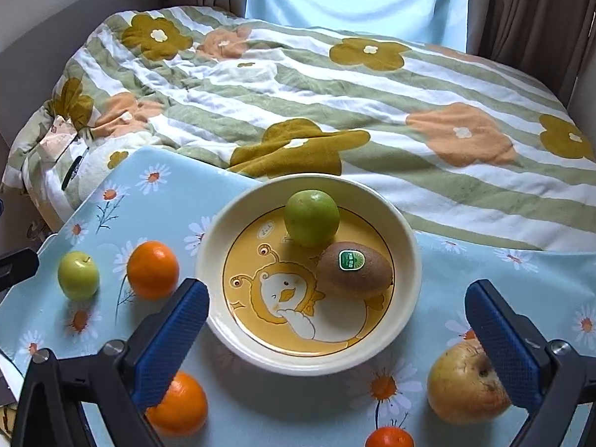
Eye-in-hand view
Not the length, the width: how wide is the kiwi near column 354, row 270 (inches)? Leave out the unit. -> 1.8
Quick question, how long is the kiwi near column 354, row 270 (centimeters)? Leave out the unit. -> 6.4
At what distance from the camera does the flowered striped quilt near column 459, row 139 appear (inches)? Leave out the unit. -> 26.9
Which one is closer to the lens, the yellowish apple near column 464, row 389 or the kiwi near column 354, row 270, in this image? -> yellowish apple
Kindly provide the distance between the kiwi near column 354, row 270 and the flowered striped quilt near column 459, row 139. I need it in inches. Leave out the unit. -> 22.2
